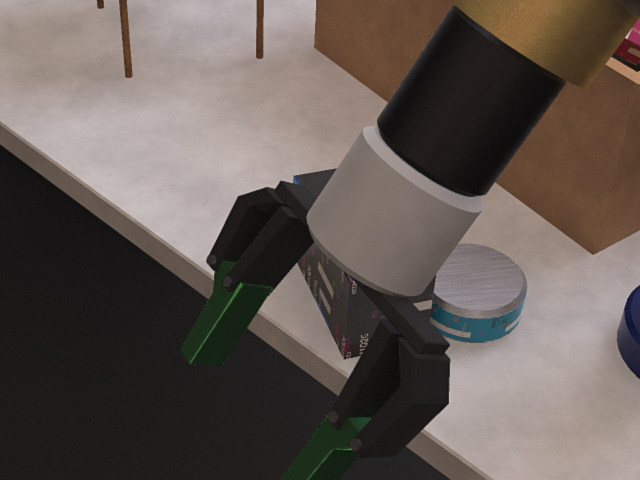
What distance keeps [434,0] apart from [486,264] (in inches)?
10.28

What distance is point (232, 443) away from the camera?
1.835 meters

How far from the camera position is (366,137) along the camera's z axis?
1.392 feet

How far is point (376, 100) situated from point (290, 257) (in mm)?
651

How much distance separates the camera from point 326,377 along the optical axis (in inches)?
33.59

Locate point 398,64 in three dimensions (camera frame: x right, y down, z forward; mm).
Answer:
(75, -168, 1075)

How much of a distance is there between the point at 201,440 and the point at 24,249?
59.6 centimetres

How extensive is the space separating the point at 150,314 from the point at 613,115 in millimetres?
1321

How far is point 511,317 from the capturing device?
0.854m

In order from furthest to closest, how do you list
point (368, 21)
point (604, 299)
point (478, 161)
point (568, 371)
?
1. point (368, 21)
2. point (604, 299)
3. point (568, 371)
4. point (478, 161)

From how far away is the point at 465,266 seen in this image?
877 millimetres

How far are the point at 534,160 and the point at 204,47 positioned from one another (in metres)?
0.396

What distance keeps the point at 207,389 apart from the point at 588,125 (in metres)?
1.157

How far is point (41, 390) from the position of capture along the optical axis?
190.4 centimetres

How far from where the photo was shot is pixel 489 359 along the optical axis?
2.790 ft

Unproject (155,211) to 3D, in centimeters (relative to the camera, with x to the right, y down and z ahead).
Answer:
(-14.2, -2.5, 96.8)

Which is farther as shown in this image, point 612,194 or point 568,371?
point 612,194

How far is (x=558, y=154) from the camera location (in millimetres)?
938

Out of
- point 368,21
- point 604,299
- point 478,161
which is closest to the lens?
point 478,161

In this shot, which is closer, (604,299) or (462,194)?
(462,194)

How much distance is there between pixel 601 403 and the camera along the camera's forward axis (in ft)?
2.695

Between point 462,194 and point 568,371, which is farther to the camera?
point 568,371

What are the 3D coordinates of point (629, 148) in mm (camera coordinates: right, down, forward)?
(244, -72, 884)
